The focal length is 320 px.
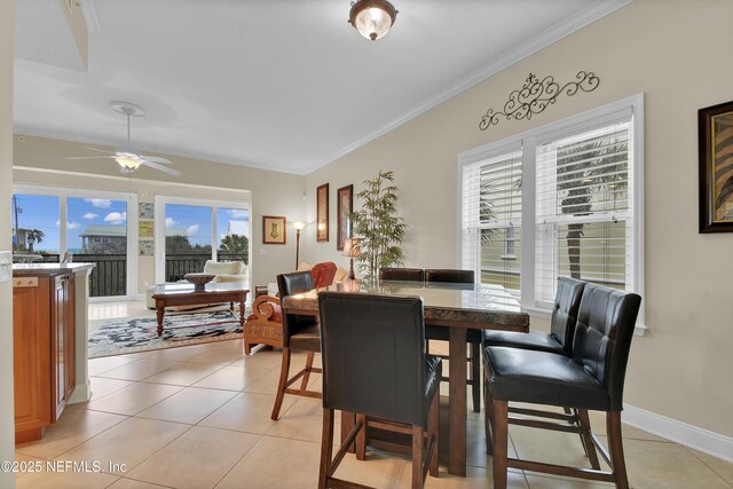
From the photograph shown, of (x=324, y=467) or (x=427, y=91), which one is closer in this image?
(x=324, y=467)

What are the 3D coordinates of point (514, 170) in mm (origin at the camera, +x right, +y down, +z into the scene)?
(1293, -649, 2791)

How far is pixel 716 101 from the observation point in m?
1.72

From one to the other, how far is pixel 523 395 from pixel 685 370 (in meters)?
1.29

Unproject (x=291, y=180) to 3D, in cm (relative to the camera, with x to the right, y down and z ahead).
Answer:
(-159, -136, 677)

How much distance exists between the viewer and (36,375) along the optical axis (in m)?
1.84

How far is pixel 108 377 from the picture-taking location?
280cm

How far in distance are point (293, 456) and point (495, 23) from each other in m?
3.17

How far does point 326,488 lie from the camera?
51.4 inches

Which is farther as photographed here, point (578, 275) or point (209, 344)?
point (209, 344)

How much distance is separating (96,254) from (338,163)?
5.28m

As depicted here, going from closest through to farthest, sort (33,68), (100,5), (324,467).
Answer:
(324,467), (100,5), (33,68)

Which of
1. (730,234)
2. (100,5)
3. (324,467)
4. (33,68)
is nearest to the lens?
(324,467)

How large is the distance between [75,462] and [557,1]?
402 cm

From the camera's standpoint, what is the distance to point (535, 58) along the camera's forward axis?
8.50 ft

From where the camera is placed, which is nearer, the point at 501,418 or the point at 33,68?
the point at 501,418

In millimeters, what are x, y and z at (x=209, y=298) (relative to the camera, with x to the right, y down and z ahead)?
(-2119, 724, 4309)

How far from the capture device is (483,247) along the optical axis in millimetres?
3092

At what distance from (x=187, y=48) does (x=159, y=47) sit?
0.72 feet

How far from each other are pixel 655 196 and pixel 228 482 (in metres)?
2.85

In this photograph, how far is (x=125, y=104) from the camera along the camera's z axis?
12.2ft

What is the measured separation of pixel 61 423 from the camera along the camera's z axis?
2.07 m

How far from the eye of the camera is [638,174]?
201 cm
